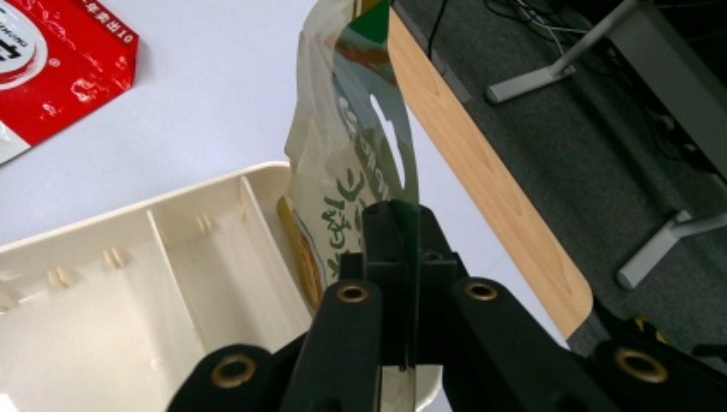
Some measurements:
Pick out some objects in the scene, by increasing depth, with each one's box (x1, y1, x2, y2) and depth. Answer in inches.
- beige plastic tray: [0, 163, 310, 412], 8.0 in
- red plastic food package: [0, 0, 139, 163], 9.6 in
- gray metal desk leg: [616, 211, 727, 290], 52.5 in
- gray metal desk leg: [485, 0, 641, 105], 53.2 in
- black cable: [607, 55, 684, 161], 65.6 in

